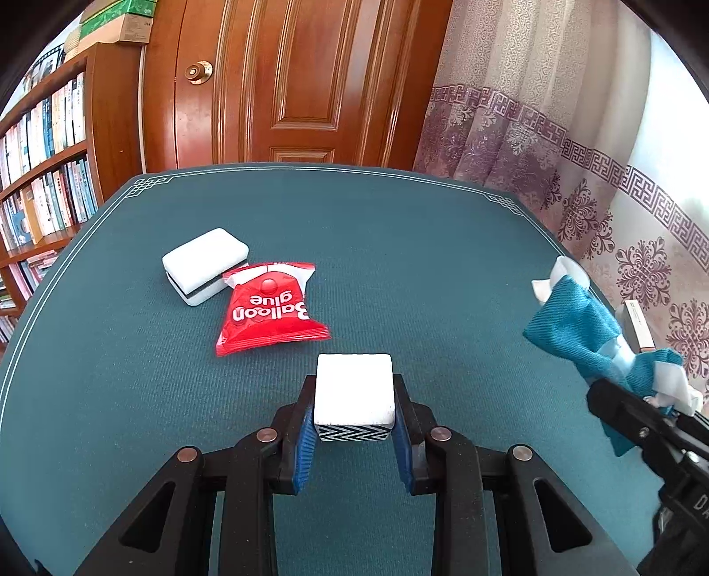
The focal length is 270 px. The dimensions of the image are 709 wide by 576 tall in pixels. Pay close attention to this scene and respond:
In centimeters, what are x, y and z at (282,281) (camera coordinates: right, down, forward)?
(-4.8, -2.0, 17.4)

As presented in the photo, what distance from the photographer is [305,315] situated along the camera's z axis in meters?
0.159

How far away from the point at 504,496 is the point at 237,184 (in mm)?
405

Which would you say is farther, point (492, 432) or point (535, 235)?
point (535, 235)

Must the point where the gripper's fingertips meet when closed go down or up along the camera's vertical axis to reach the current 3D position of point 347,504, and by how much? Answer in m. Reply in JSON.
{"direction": "down", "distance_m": 0.062}

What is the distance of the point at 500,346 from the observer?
0.201 m

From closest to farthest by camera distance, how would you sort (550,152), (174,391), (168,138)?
(174,391), (550,152), (168,138)

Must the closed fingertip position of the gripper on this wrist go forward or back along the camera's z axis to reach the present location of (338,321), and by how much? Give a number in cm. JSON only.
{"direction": "forward", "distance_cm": 6.2}

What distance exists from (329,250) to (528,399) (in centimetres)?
21.2

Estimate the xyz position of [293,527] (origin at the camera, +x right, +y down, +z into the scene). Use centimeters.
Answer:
(-3.1, 10.5, 9.9)

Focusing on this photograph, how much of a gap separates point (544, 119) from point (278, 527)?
0.678 metres

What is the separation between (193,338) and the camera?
16.1 centimetres

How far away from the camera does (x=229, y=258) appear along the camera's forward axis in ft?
0.596

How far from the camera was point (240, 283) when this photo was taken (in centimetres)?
16.7

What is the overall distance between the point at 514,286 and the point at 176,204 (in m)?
0.417

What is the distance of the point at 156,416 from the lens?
0.120m

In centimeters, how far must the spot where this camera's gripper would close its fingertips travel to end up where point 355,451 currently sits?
4.0

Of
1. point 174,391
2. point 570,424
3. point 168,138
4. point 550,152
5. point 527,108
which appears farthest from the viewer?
point 168,138

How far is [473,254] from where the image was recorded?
11.38 inches

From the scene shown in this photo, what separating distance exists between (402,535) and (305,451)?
0.262 feet

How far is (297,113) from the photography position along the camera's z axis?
0.594 meters

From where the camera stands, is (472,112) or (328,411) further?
(472,112)

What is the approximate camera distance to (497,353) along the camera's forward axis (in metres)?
0.195

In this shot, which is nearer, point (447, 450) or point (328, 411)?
point (447, 450)

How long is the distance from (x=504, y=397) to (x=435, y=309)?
0.089 m

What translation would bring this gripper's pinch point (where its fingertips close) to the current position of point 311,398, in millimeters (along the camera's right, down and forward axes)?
(-17, -1, -29)

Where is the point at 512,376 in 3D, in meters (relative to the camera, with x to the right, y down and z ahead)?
(0.120, 0.050, 0.182)
